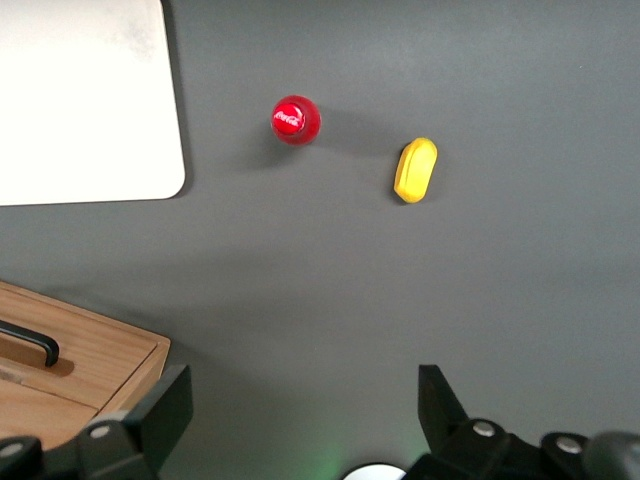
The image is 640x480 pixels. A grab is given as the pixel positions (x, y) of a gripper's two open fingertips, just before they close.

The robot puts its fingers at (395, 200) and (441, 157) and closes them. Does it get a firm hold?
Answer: Yes

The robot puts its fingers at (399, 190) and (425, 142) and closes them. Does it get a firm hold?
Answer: No

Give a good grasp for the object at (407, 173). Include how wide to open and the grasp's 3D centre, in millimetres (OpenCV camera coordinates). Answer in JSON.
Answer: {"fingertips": [[388, 156], [435, 177]], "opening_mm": 68, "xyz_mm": [114, -96, 502]}

